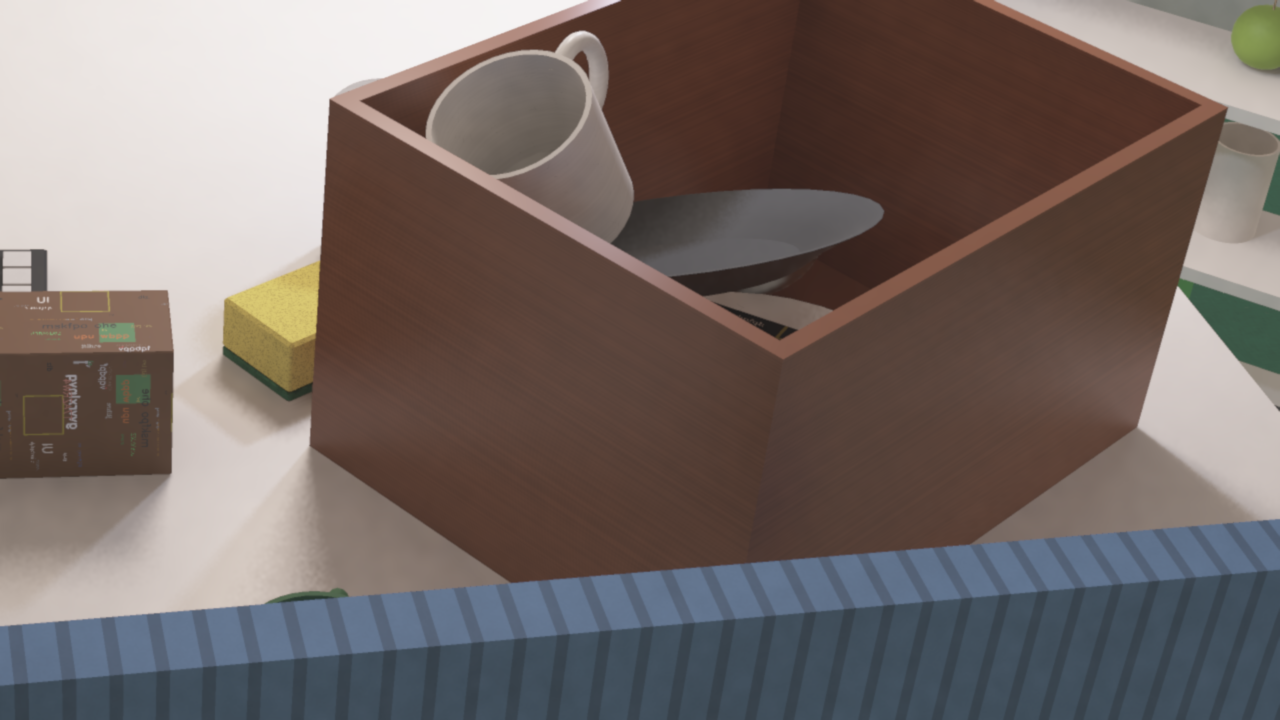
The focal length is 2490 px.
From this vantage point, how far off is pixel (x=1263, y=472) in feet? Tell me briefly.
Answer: Along the camera's viewing axis, pixel (x=1263, y=472) is 4.9 ft out.
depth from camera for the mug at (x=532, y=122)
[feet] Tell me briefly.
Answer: From the viewpoint of this photo, the mug at (x=532, y=122) is 4.3 ft away.
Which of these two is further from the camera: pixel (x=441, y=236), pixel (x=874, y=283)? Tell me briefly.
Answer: Comparing pixel (x=441, y=236) with pixel (x=874, y=283), the object at greater depth is pixel (x=874, y=283).
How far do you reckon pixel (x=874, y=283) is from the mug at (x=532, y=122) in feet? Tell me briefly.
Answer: Measured point to point, pixel (x=874, y=283) and the mug at (x=532, y=122) are 1.1 ft apart.
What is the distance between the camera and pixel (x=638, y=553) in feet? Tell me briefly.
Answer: Seen from the camera, pixel (x=638, y=553) lies at a depth of 4.1 ft.
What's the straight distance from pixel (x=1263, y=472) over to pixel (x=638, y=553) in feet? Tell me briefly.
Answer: The segment joining pixel (x=1263, y=472) and pixel (x=638, y=553) has a length of 1.5 ft.
